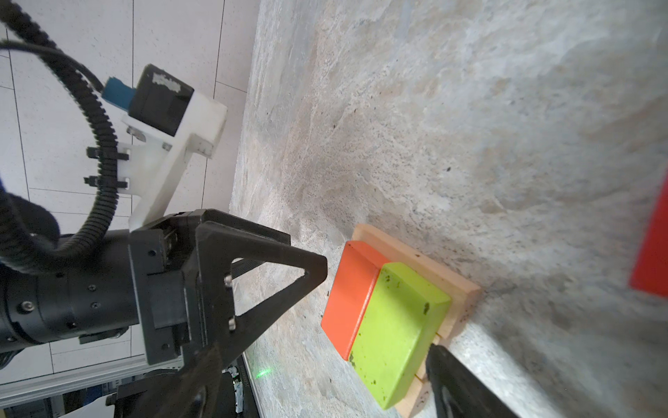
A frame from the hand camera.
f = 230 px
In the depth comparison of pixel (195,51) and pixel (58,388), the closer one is pixel (195,51).
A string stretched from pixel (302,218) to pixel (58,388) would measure 71 centimetres.
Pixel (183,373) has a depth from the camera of 8 centimetres.
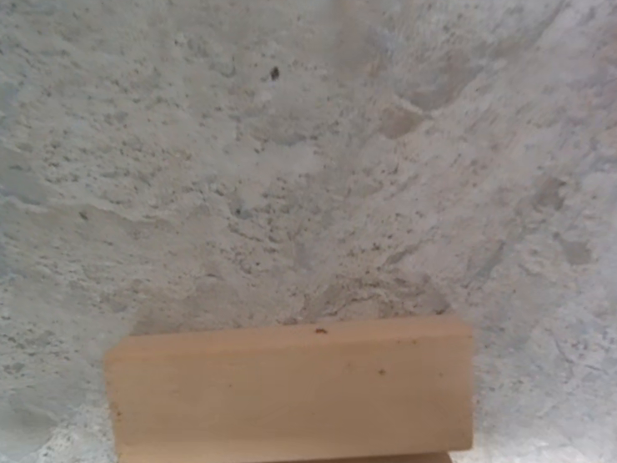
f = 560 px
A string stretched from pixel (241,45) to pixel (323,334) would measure 6 centimetres.
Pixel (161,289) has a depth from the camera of 12 centimetres.
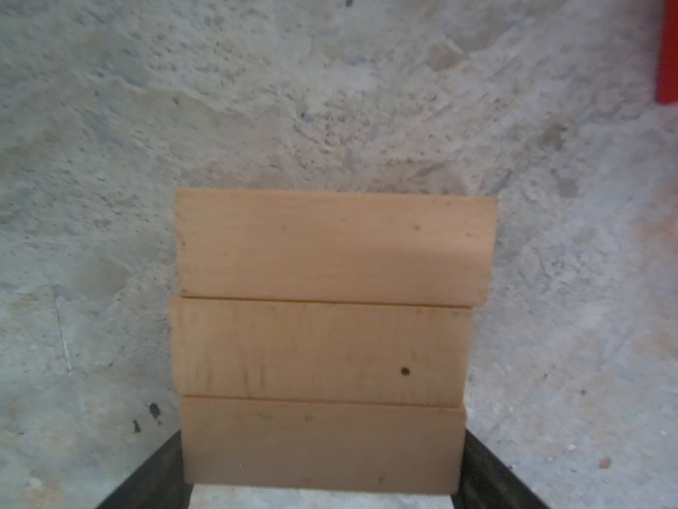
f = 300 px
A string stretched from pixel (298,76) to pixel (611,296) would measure 10 centimetres.
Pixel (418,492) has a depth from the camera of 8 centimetres.
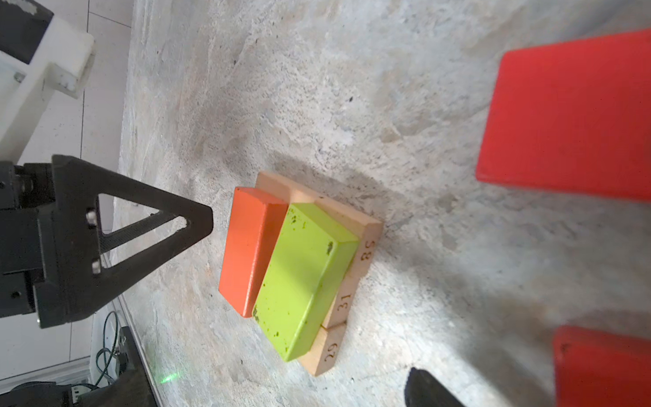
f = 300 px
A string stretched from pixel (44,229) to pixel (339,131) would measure 14 centimetres.
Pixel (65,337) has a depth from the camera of 52 centimetres.
